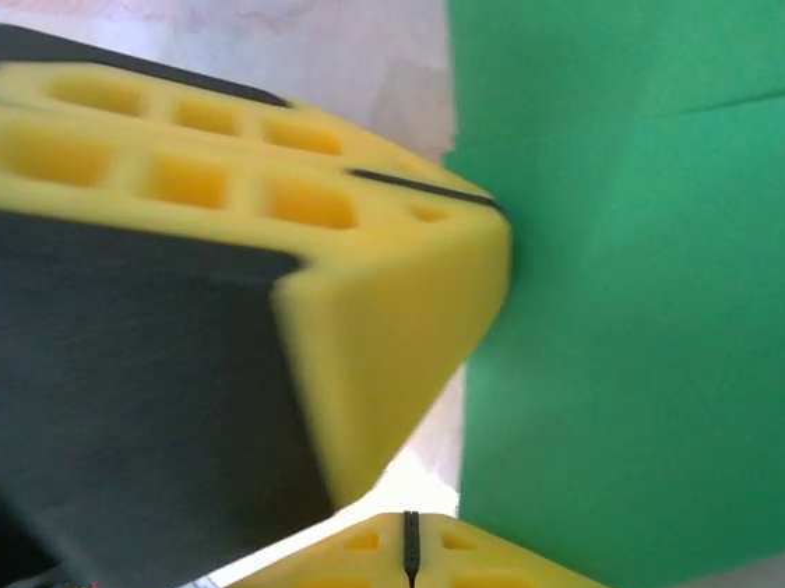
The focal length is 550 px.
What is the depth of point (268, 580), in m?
0.068
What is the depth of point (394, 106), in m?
0.089
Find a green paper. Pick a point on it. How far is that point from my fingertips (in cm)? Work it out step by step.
Where the fingertips would meet: pixel (412, 544), depth ≈ 9.3 cm
Green paper: pixel (664, 373), depth ≈ 6.8 cm
Ahead = object depth - fingertip depth = 6.8 - 9.3 = -2.5 cm
Right of the fingertips ≈ 3.1 cm
Down from the fingertips ≈ -3.1 cm
Straight-line distance = √(ahead² + right² + down²) = √((-2.5)² + 3.1² + (-3.1)²) = 5.0 cm
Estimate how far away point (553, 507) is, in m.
0.085
